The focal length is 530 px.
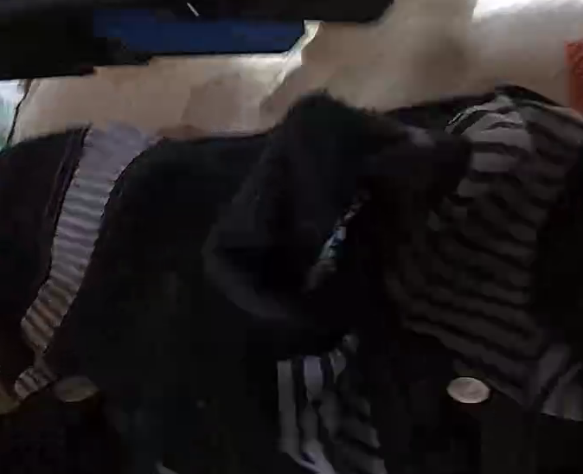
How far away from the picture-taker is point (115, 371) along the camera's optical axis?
0.192 m

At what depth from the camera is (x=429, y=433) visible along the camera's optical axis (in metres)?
0.081

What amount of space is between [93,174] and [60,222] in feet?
0.102

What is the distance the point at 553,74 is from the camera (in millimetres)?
212

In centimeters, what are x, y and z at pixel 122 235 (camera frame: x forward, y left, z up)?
(22.4, 7.3, -0.1)

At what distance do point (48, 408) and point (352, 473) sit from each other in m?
0.091

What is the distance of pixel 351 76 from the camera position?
0.874 feet

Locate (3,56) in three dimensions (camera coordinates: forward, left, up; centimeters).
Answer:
(13.1, 8.3, 5.0)

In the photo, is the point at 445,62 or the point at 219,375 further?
the point at 445,62

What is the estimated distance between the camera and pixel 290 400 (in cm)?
15.9

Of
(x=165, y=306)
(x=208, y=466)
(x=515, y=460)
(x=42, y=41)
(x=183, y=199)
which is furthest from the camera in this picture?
(x=183, y=199)

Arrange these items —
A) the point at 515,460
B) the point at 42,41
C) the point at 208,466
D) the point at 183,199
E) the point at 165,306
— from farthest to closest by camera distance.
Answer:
the point at 183,199 > the point at 165,306 > the point at 208,466 > the point at 42,41 > the point at 515,460

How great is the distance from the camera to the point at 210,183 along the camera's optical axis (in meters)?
0.222

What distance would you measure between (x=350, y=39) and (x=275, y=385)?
202 mm

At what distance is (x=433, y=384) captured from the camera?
0.089 meters

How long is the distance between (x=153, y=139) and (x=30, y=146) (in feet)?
0.251

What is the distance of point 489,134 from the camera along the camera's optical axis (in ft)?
0.516

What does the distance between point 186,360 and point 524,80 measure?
18.5cm

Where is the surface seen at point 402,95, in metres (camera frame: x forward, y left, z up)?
(0.243, -0.054, 0.066)

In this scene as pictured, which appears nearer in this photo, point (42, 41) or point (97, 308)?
point (42, 41)

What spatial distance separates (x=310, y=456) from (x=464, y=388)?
0.077 metres

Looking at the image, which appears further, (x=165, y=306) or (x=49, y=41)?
(x=165, y=306)

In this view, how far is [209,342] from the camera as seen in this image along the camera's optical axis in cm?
18.1
